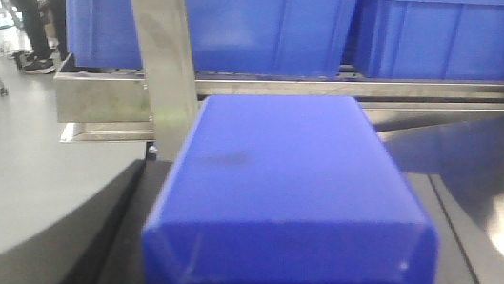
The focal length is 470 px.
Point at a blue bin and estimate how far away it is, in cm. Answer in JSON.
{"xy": [287, 227], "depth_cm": 6.8}
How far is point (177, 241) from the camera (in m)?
0.07
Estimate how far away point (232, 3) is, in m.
0.73
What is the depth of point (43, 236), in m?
0.08
